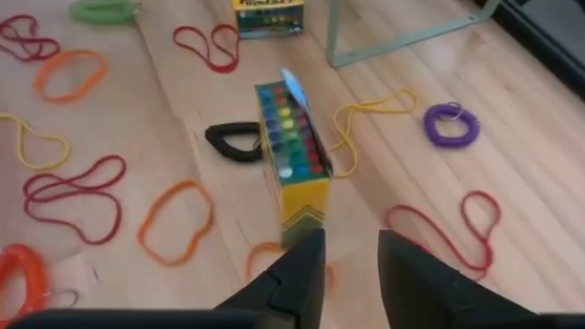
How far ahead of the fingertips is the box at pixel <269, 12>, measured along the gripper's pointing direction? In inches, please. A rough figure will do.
Approximately 12 inches.
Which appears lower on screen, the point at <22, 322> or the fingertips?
In the photo, the point at <22, 322> appears lower than the fingertips.
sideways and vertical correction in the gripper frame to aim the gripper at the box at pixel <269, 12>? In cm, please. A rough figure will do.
It's 7 centimeters left and 10 centimeters up in the gripper's frame.
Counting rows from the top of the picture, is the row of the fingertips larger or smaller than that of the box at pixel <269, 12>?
The row number is larger for the fingertips.
